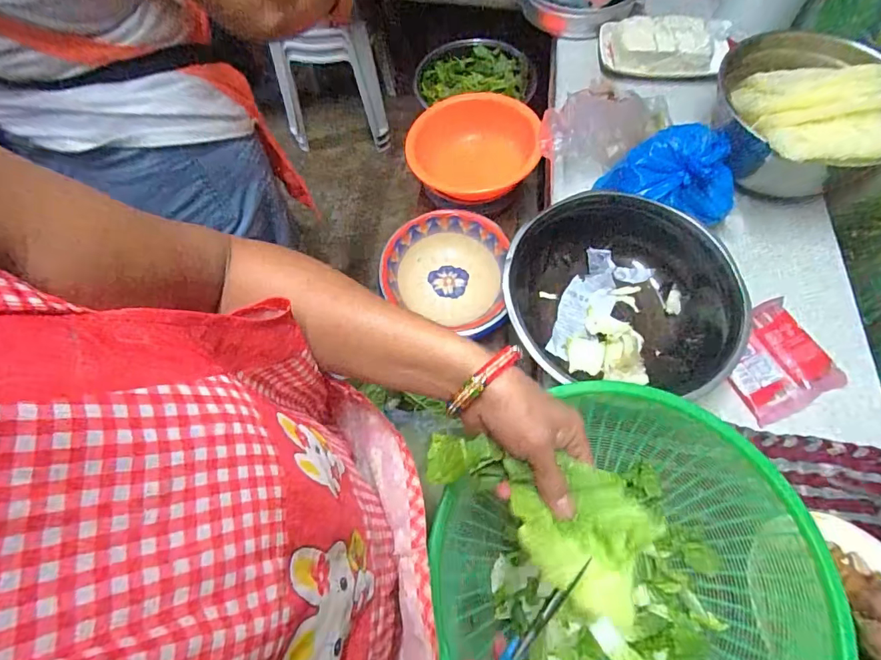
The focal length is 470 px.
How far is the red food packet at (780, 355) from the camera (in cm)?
60.0
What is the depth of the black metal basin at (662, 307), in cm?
61.5
